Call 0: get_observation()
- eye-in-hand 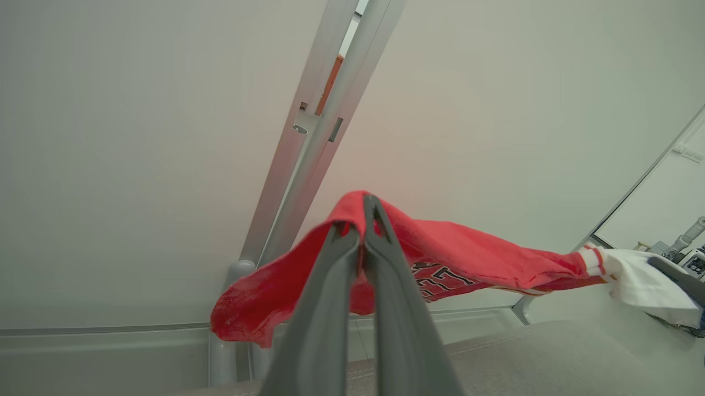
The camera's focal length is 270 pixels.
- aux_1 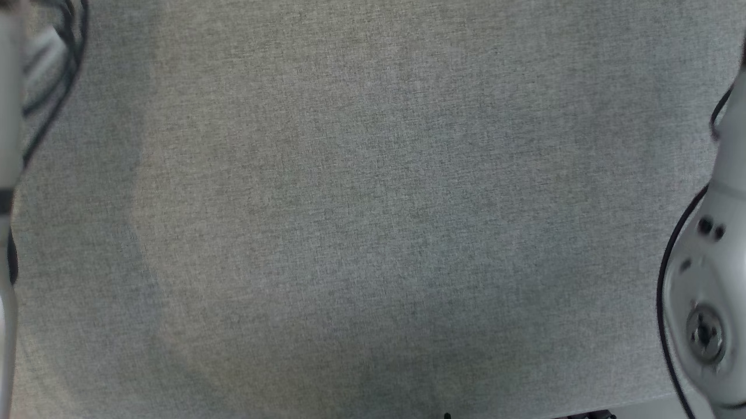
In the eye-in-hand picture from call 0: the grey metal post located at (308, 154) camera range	0.338 m
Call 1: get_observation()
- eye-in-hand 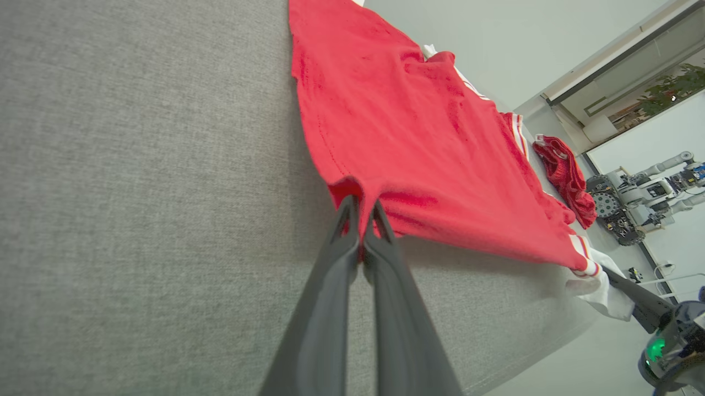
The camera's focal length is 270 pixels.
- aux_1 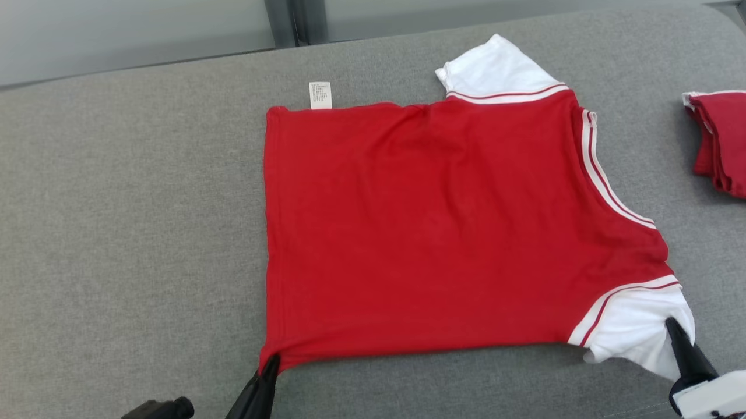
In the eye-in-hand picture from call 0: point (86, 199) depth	0.276 m
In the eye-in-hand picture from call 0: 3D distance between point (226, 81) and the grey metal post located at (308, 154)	0.119 m
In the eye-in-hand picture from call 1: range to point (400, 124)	0.251 m
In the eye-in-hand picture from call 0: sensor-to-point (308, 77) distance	0.288 m
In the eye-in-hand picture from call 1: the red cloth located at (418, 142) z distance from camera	0.251 m
